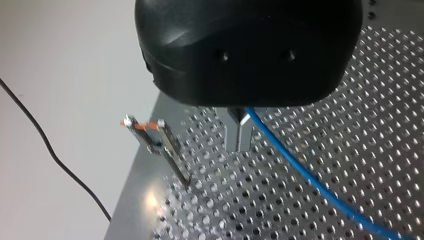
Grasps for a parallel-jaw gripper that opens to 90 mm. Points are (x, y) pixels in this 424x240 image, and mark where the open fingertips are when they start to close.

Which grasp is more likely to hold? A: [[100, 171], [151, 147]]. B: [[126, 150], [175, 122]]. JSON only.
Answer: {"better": "B", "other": "slips"}

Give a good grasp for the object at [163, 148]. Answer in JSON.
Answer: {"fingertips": [[130, 152], [177, 123]]}

